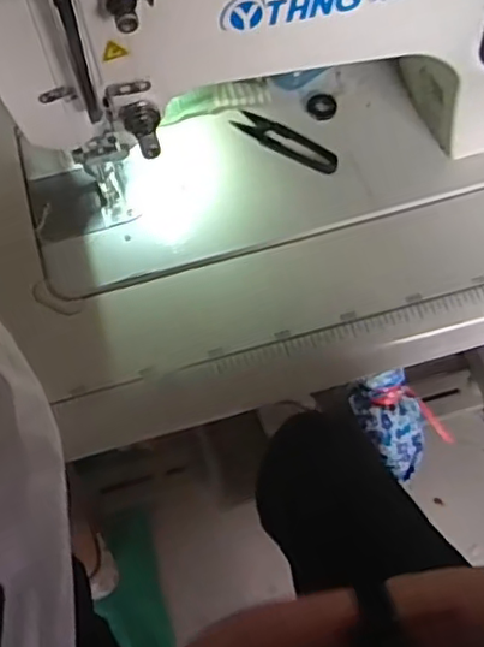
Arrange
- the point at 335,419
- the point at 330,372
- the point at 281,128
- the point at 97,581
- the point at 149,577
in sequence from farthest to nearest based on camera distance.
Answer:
the point at 149,577
the point at 97,581
the point at 335,419
the point at 281,128
the point at 330,372

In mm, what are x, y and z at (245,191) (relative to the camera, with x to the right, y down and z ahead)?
(3, -106, 594)

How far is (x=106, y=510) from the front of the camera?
48.11 inches

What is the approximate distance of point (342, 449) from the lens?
0.689 metres

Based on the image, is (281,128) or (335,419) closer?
(281,128)

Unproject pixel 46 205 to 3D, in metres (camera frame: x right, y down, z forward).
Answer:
(-0.161, -0.097, 0.596)

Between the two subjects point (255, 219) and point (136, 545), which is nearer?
point (255, 219)

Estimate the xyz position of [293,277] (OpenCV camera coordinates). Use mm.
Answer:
(38, -34, 545)

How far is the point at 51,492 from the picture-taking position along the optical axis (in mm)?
484

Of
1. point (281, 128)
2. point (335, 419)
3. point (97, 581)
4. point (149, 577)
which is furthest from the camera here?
point (149, 577)

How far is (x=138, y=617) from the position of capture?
3.824 feet

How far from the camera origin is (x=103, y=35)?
40.9cm

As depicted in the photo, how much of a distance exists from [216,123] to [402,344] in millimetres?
245

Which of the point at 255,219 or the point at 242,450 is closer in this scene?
the point at 255,219

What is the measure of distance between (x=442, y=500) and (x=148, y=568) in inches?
19.77

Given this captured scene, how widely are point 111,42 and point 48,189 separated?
21.1 centimetres

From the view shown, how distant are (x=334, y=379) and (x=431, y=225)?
142 millimetres

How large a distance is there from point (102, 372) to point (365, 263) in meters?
0.212

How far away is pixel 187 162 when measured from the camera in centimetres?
60.7

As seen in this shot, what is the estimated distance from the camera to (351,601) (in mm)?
425

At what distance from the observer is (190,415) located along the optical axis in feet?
1.726

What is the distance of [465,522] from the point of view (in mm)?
1219

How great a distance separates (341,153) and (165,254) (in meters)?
0.170
